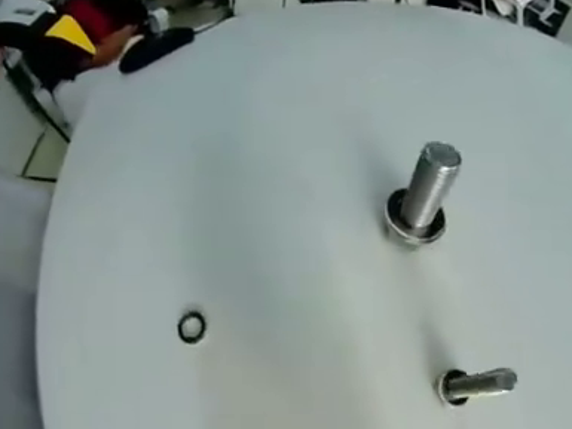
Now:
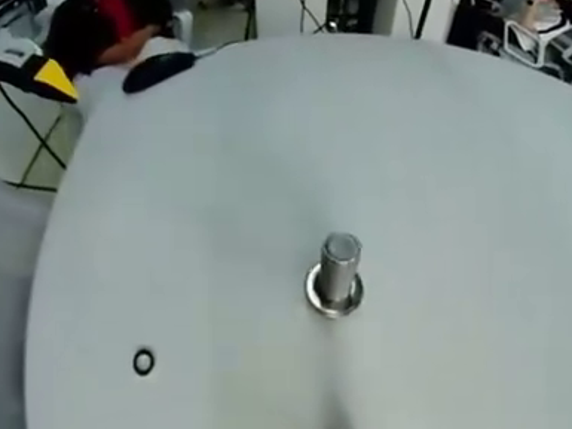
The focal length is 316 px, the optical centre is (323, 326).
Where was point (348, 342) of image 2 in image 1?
[438, 271]
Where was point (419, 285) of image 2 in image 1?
[489, 213]
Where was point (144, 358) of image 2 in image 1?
[192, 322]
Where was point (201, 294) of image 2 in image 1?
[256, 238]
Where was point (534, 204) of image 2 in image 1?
[564, 142]
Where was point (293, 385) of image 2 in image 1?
[385, 325]
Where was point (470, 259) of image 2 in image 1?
[526, 188]
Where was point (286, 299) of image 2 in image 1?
[358, 232]
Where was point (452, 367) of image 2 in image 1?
[537, 292]
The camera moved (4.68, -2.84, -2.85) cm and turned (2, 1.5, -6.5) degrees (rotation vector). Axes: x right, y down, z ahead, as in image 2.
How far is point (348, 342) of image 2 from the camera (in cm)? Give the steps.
In image 1: (438, 271)
Lens distortion: small
Corrected for the turn = (438, 271) rotated by (-2, -1.5, 6.5) degrees = (433, 295)
Disparity in x = 433 − 348 = 85 px
Pixels from centre = 433 − 323 = 110 px
Depth = (focal length × move right − pixels from centre × move ahead) / disparity = (316 × 4.68 − 110 × (-2.85)) / 85 = (1478.88 − (-313.5)) / 85 = 1792.38 / 85 = 21.1 cm
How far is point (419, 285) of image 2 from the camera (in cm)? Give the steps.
In image 1: (489, 213)
Lens distortion: too large to triangulate
Depth ≈ 21.8 cm
